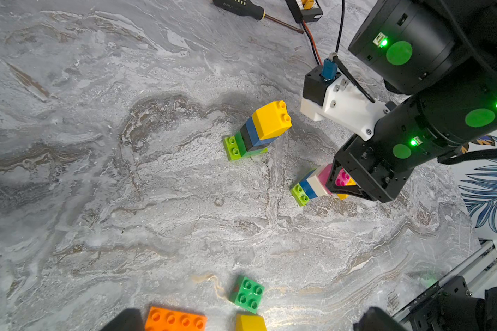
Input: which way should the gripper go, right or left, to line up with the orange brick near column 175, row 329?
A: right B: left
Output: B
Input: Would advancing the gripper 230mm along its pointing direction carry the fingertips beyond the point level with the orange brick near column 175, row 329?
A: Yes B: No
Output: A
